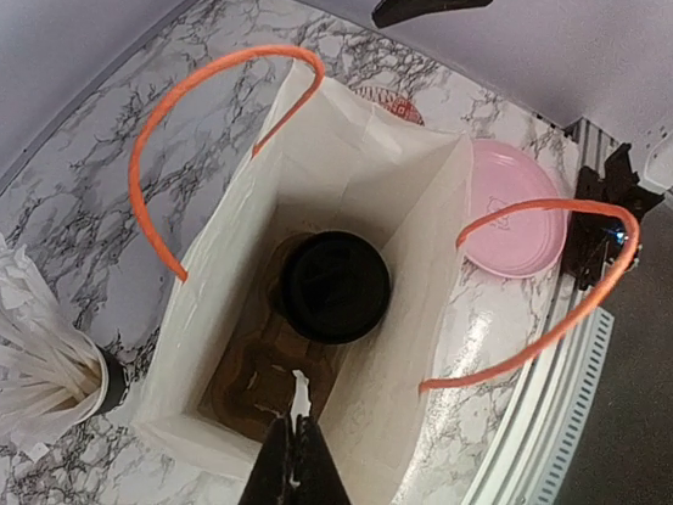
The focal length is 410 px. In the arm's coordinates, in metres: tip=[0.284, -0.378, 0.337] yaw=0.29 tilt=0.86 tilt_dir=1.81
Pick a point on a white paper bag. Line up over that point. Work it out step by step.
White paper bag: at (354, 169)
Where the gripper would land: (279, 405)
Offset right in the image ≈ 0.049 m
Offset up in the image ≈ 0.158 m
Image right, in the arm's axes = (cos(yaw), sin(yaw)) = (cos(0.29), sin(0.29)) = (0.958, 0.286)
Image up, in the arm's axes = (-sin(yaw), cos(yaw)) = (-0.286, 0.958)
Move = offset right * image right + offset up * image up = 0.049 * (0.958, 0.286) + 0.158 * (-0.286, 0.958) = (0.002, 0.165) m
Goal = tip + move = (0.284, -0.378) + (0.002, 0.165) = (0.286, -0.213) m
Distance to move = sqrt(0.002^2 + 0.165^2) = 0.165 m
Lined up before moving (within 0.02 m)? 0.165 >= 0.02, so no
